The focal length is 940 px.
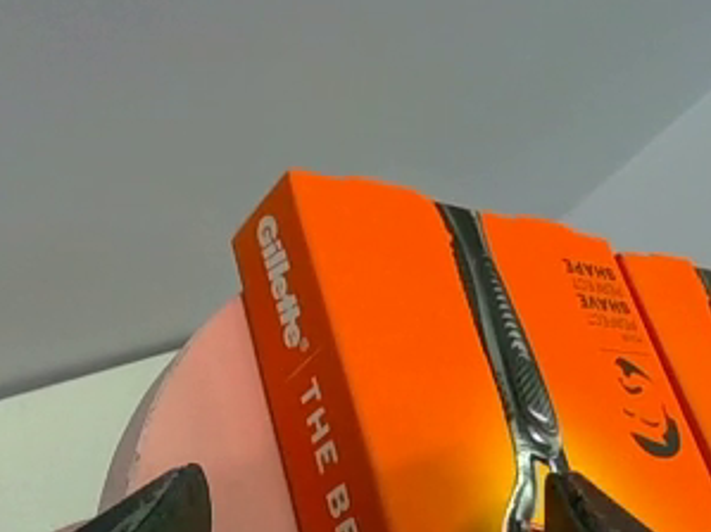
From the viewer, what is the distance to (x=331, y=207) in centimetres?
18.5

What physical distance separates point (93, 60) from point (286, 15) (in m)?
0.080

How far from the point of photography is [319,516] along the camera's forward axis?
15.9cm

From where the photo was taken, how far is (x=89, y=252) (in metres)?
0.472

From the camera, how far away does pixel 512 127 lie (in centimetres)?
63.3

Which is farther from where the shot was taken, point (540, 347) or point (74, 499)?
point (74, 499)

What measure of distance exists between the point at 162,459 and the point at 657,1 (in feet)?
1.660

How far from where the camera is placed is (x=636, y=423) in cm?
20.2

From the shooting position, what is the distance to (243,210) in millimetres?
524

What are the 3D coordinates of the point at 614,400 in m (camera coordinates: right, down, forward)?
(0.057, 0.030, 0.202)

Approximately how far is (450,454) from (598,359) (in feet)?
0.195

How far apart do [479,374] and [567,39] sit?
415mm

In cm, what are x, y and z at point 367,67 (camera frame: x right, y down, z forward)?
(0.6, -9.3, 46.0)

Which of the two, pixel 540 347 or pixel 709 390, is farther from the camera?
pixel 709 390

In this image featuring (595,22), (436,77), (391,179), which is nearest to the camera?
(436,77)

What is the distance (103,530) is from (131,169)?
1.093ft

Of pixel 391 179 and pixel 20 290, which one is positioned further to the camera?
pixel 391 179

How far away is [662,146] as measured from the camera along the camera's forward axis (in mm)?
838

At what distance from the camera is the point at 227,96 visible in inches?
16.39

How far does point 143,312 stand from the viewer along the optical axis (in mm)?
564

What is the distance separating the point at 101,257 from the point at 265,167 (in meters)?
0.095

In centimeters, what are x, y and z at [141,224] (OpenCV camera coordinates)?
(-10.5, -2.0, 47.4)

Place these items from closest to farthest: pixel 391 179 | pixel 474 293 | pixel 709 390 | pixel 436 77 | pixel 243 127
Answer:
1. pixel 474 293
2. pixel 709 390
3. pixel 243 127
4. pixel 436 77
5. pixel 391 179
